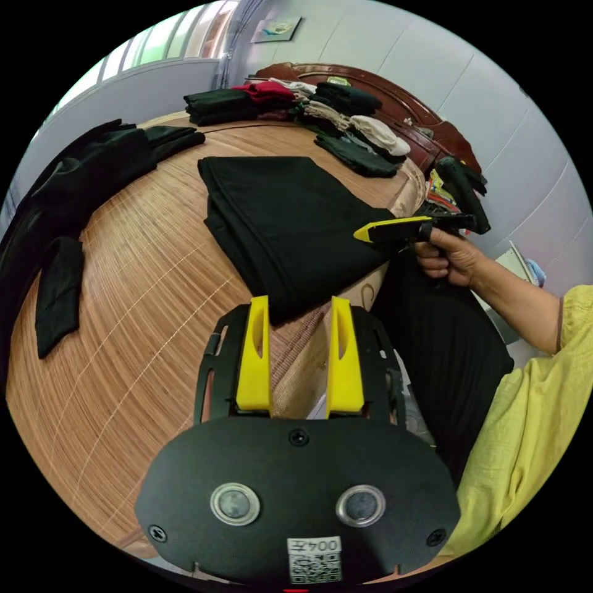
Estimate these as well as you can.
Work out how far the surface at (362,238) is from the surface at (323,327).
Straight-line distance, the surface at (362,238) to the surface at (323,327): 6.0 inches.
Find the distance between the surface at (362,238) and the camera.
The estimated depth of the surface at (362,238) from the camera is 9.9 inches.
Of the surface at (287,147) and the surface at (254,183), which sits deeper in the scene?
Given the surface at (287,147) and the surface at (254,183), the farther one from the lens is the surface at (287,147).
distance from camera to the surface at (311,372)?
The surface at (311,372) has a depth from the camera of 7.4 inches.
What is the distance between the camera and the surface at (323,327)?
From the look of it, the surface at (323,327) is 8.3 inches from the camera.
Find the distance between the surface at (321,332) and the camera.
The image puts the surface at (321,332) at a depth of 8.2 inches.
Tell me how far it is between the surface at (287,147) and the surface at (311,372).
Measured point to point, the surface at (287,147) and the surface at (311,372) are 27.1 inches apart.
how far the surface at (321,332) from the surface at (298,367)
Measured in 3D, the distance from the surface at (321,332) to the surface at (298,367) is 2.0 inches.
